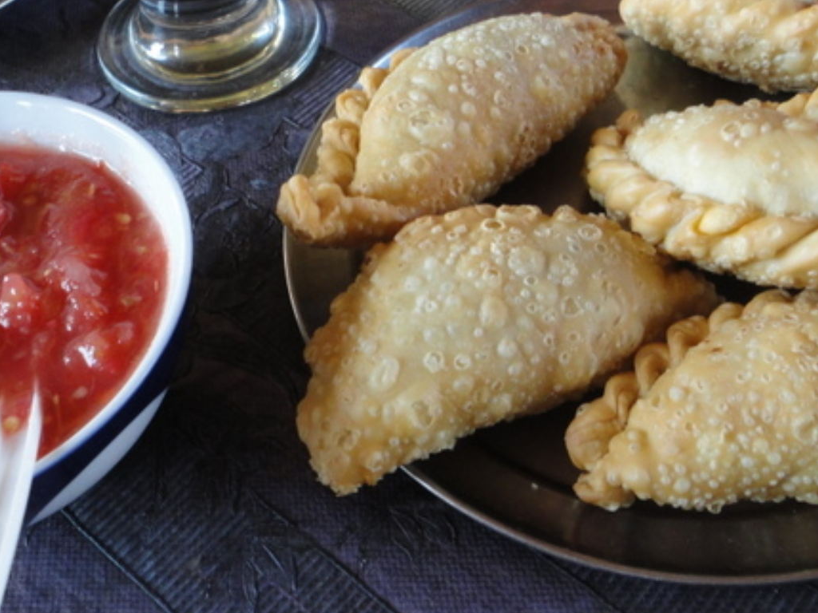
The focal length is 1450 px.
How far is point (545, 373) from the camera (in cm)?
38.6
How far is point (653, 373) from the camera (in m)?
0.387
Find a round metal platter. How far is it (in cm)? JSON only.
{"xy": [536, 444], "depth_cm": 39.2}
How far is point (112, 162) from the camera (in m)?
0.407
